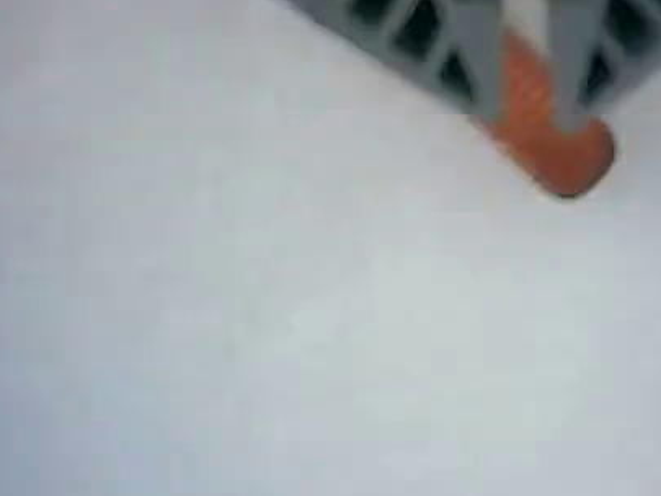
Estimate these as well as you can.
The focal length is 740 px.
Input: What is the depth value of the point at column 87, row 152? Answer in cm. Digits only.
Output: 18.5
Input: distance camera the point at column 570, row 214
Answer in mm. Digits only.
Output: 182
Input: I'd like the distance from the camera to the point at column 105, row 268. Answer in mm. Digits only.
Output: 174
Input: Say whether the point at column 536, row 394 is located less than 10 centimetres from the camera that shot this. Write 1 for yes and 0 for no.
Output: 0
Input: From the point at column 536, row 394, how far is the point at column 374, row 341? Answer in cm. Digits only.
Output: 3.7
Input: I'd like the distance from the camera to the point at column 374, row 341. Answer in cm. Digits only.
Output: 16.9
